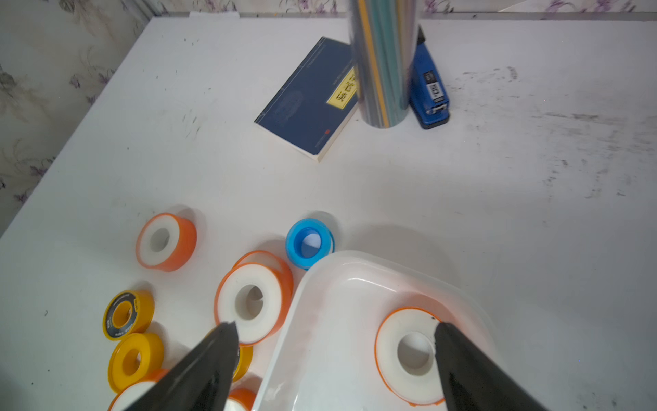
measured depth of the boxed orange roll at pixel (392, 331): 207 mm
nearer of the blue stapler at pixel (428, 93) and the tall cylinder at pixel (385, 64): The tall cylinder
point (234, 223) compared to point (580, 387), nearer: Point (580, 387)
estimated depth of the dark blue notebook at pixel (301, 103): 349 mm
measured depth of point (107, 388): 277 mm
point (503, 55) depth estimate: 318 mm
distance camera to point (168, 316): 291 mm
point (403, 180) depth value: 286 mm
